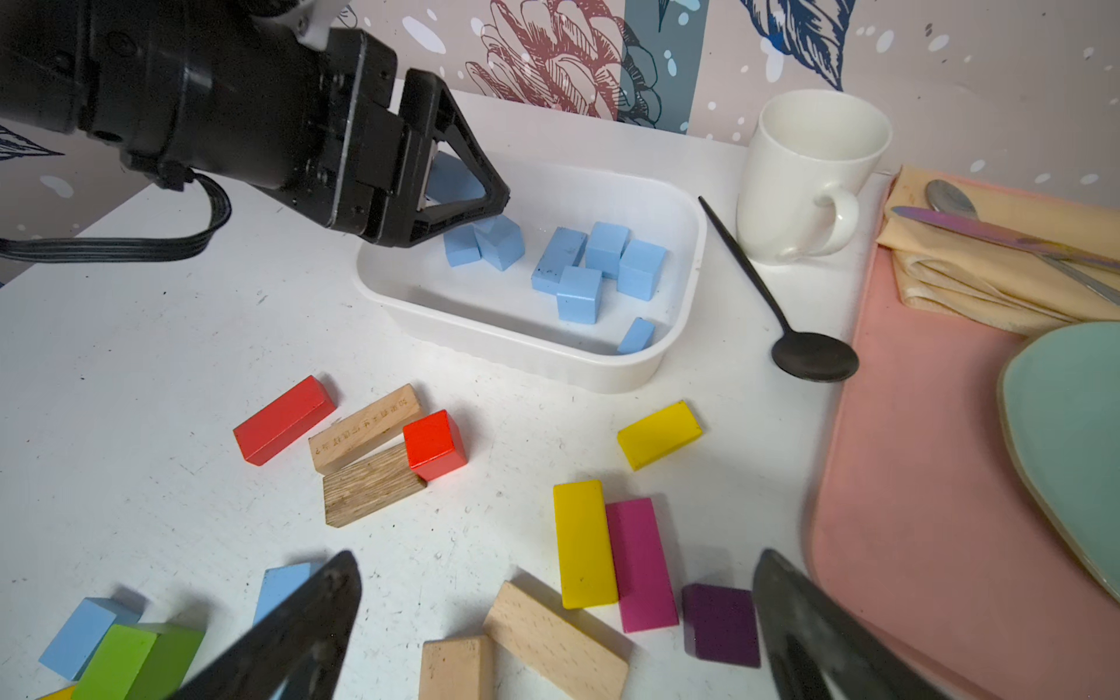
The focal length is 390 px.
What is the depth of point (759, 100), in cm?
41.8
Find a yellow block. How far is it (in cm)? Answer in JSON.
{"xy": [588, 587], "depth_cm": 20.2}
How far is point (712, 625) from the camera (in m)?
0.188
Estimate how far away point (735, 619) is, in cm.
18.9
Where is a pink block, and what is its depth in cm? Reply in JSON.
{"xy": [647, 606], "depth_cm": 20.6}
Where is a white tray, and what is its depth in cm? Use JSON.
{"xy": [573, 198], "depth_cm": 34.1}
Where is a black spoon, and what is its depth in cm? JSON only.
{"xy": [811, 356], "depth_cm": 26.9}
